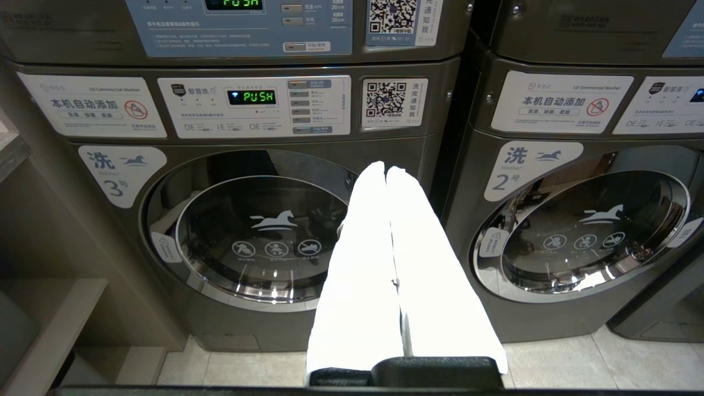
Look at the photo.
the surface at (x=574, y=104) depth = 571 mm
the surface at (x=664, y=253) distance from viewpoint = 897 mm
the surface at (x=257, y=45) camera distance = 479 mm
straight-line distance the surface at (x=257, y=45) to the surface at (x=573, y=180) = 622 mm
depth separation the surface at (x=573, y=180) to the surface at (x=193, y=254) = 121 mm
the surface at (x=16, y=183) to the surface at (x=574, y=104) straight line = 987 mm
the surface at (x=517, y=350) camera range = 1216 mm
